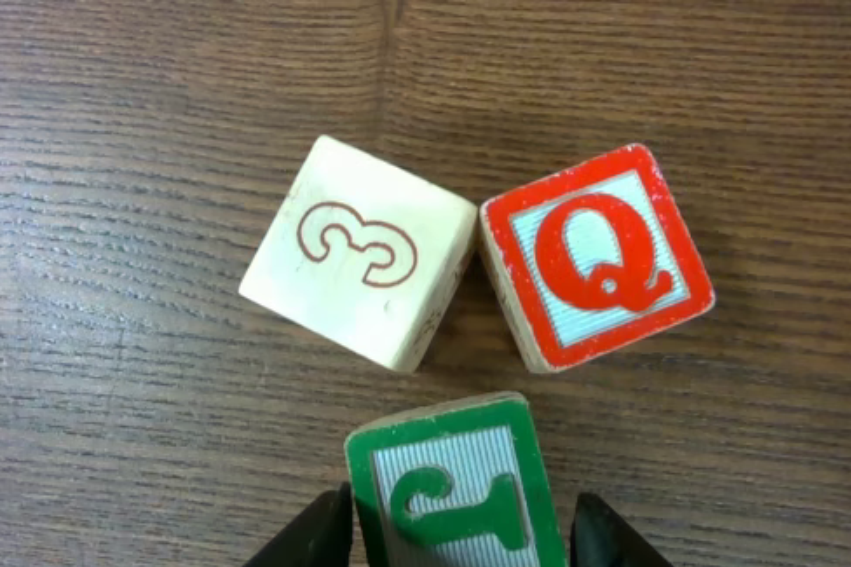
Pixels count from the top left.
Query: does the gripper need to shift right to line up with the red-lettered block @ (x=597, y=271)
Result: Yes
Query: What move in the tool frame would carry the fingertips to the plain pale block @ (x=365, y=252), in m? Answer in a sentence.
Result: Go 0.015 metres to the left, 0.042 metres up and 0.015 metres forward.
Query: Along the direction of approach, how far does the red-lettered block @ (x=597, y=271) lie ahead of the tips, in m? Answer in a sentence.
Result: The approach-axis offset between the TCP and the red-lettered block @ (x=597, y=271) is 0.013 metres.
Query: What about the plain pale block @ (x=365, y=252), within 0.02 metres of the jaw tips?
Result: No
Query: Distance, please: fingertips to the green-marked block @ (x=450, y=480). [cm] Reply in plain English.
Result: Straight-line range from the fingertips to the green-marked block @ (x=450, y=480): 1.2 centimetres.
